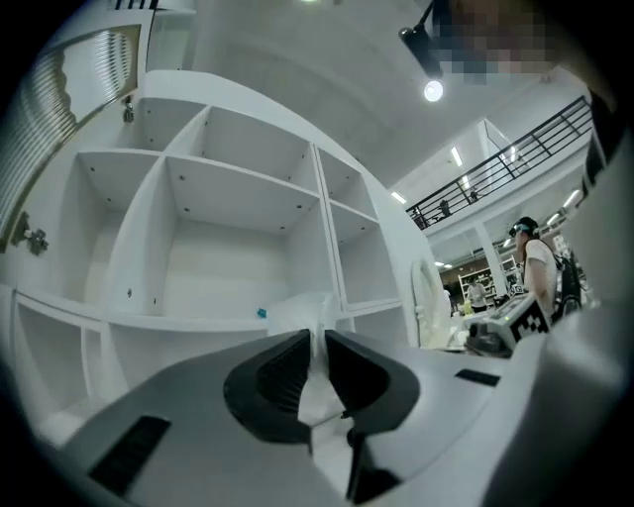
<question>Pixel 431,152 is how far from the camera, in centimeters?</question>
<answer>Approx. 337.2 cm.</answer>
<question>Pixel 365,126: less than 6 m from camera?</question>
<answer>Yep.</answer>
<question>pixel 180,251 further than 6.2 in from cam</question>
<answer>Yep.</answer>
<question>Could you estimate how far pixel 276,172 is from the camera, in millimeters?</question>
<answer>Approx. 628 mm.</answer>
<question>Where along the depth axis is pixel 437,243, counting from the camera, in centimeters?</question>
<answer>Approx. 314.8 cm.</answer>
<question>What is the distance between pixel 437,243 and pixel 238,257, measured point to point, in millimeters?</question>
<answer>Approx. 4241 mm.</answer>
